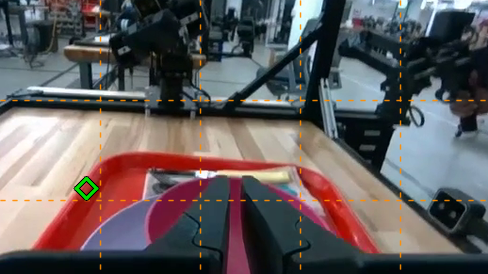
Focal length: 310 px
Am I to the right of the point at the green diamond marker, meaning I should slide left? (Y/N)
Y
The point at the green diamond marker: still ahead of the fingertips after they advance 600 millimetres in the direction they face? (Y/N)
N
